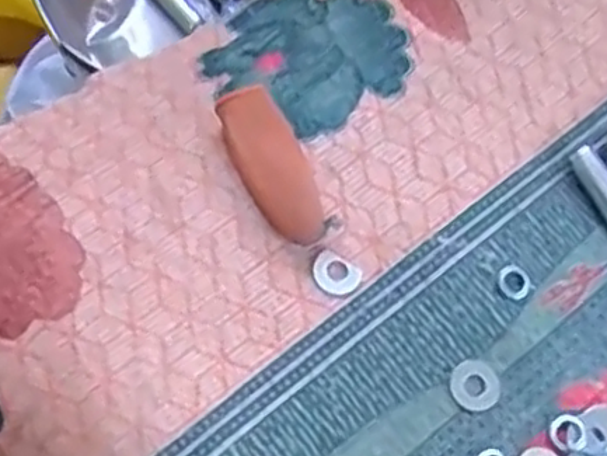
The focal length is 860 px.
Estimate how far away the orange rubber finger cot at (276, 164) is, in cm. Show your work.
Edges: (234, 90), (311, 244)
True size ≈ 6.7 cm
Size in pixels = √((311 - 234)² + (244 - 90)²) = 172 px
Depth = focal length × true size / size in pixels = 860 × 6.7 / 172 = 33.5 cm
